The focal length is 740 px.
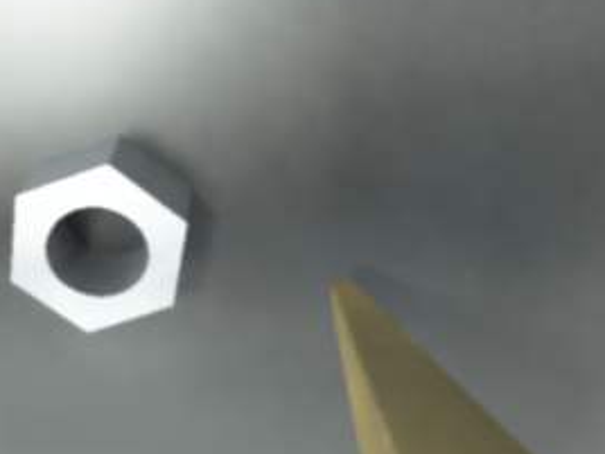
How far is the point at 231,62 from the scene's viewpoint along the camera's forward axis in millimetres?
142

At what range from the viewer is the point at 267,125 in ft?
0.490

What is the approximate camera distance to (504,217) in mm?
164

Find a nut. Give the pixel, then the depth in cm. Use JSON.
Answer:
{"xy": [84, 269], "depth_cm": 15.2}

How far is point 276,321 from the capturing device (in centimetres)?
17.2

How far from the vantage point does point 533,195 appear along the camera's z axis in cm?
16.2

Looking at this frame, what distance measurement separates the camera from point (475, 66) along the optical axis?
0.147m

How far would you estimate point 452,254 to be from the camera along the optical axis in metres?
0.167

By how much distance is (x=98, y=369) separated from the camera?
0.571 feet
